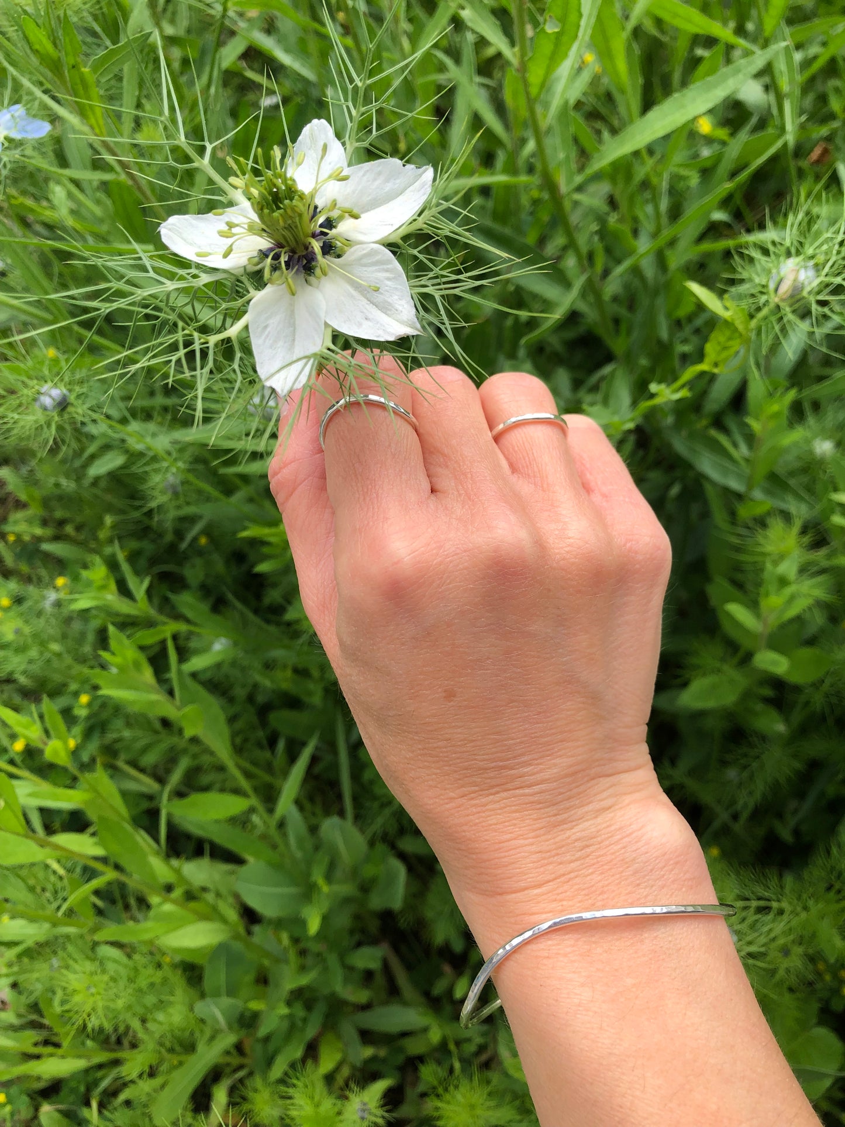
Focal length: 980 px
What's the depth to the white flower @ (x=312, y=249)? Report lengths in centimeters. approximately 20.8 centimeters
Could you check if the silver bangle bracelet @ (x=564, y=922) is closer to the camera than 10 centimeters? nope
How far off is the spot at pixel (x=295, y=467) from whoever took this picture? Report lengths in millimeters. approximately 240 millimeters
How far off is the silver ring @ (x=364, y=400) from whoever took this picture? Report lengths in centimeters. approximately 21.3 centimeters
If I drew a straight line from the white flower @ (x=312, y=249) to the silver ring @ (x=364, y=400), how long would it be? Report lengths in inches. approximately 1.3 inches
